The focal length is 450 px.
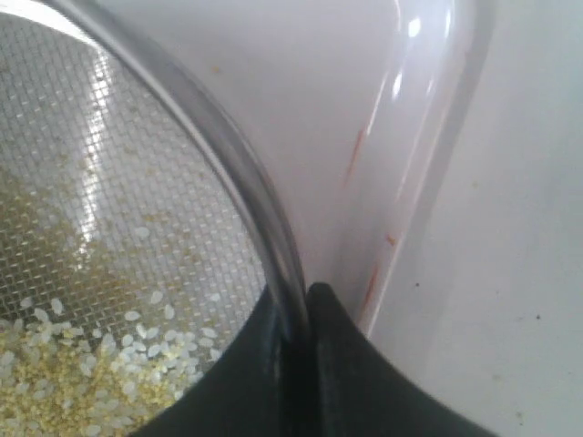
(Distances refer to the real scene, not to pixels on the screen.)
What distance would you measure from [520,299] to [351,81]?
0.271ft

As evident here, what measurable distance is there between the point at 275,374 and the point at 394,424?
0.022 m

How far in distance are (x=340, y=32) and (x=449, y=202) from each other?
0.191 ft

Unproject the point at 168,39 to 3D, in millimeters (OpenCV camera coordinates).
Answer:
(-35, -46, 129)

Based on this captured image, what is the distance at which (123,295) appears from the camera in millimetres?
139

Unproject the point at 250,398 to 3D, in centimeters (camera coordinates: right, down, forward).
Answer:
(-0.6, 3.0, 6.8)

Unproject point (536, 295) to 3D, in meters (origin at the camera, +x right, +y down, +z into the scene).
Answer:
(0.073, 0.028, 0.135)

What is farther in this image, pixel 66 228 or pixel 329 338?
pixel 66 228

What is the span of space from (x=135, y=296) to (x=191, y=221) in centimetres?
2.9

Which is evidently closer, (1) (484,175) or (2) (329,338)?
(2) (329,338)

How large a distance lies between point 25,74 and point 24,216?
0.135ft

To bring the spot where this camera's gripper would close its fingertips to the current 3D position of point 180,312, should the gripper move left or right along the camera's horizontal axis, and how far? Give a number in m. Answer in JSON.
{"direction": "left", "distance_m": 0.035}

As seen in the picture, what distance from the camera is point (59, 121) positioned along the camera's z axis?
0.132 metres

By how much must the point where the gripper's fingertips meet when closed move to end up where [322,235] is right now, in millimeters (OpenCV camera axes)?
(8, -23, 16)

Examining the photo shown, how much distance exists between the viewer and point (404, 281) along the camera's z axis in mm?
141

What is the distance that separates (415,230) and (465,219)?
0.015 meters

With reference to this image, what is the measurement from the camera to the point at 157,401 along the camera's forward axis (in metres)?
0.139

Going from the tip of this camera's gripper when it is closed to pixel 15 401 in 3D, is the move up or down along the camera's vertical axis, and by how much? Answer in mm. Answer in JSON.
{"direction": "down", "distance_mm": 29}

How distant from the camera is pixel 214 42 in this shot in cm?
12.7

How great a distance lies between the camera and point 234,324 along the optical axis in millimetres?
136

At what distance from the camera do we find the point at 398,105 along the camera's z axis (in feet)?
0.422

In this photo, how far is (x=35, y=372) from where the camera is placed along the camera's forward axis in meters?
0.139

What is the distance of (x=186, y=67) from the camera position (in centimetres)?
13.1

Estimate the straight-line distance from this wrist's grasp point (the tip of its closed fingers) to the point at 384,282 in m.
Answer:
0.036

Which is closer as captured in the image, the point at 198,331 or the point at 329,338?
the point at 329,338
